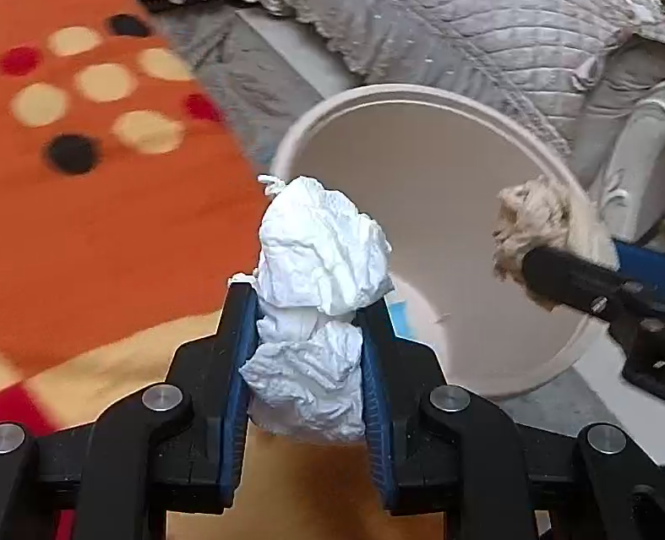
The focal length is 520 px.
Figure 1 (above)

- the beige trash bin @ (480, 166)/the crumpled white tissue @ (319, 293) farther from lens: beige trash bin
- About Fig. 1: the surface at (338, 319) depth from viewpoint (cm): 11
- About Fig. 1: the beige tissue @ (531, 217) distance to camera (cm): 18
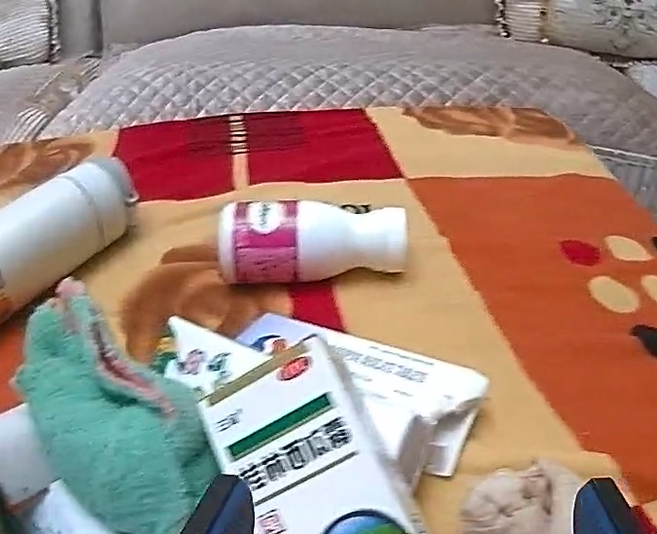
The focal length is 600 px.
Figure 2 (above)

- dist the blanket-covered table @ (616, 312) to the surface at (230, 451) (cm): 25
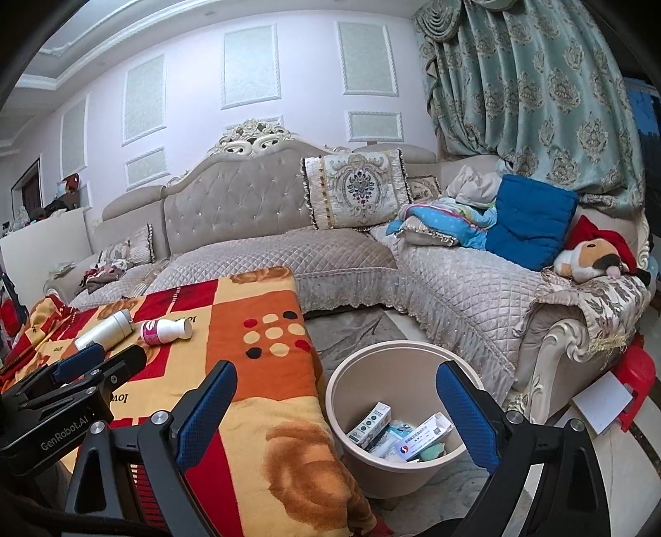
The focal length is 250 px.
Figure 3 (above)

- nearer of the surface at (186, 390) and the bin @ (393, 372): surface at (186, 390)
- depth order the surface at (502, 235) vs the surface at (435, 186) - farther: surface at (435, 186)
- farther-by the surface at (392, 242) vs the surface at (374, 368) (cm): 91
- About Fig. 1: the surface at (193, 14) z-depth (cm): 111
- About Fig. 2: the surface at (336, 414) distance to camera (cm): 19
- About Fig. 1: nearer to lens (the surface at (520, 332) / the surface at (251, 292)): surface at (251, 292)
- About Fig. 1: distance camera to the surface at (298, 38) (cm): 111
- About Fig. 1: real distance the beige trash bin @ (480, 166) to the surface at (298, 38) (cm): 81
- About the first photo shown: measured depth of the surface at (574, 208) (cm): 18
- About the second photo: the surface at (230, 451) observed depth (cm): 19
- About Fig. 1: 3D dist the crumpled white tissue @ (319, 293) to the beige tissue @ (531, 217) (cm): 10
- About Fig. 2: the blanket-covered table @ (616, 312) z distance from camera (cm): 33
